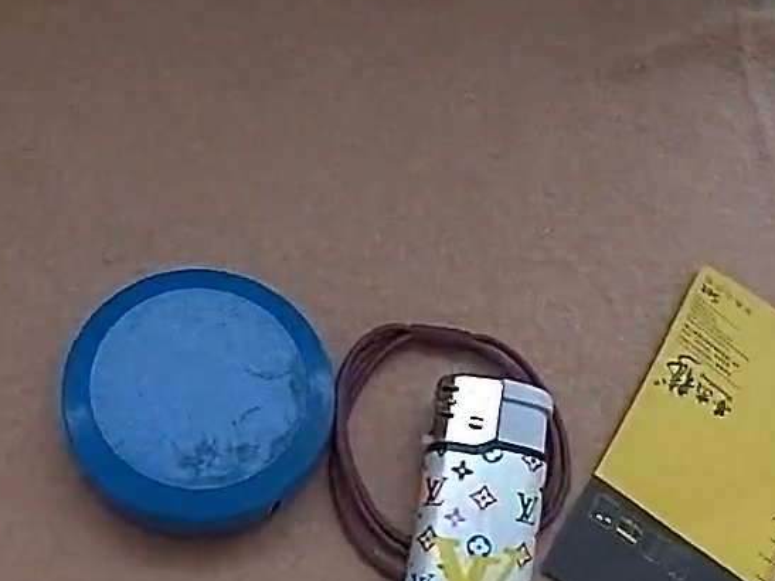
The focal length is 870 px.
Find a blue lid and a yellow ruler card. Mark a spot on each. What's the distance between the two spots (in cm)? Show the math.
Blue lid: pixel (193, 380), depth ≈ 15.4 cm
Yellow ruler card: pixel (682, 533), depth ≈ 17.5 cm
Gap in the image plane ≈ 10.2 cm
Depth gap = 17.5 - 15.4 = 2.1 cm
Distance = sqrt(gap in the image plane^2 + depth gap^2) = sqrt(10.2^2 + 2.1^2) = 10.4 cm
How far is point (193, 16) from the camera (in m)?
0.200
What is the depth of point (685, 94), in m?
0.228
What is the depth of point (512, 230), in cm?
19.5
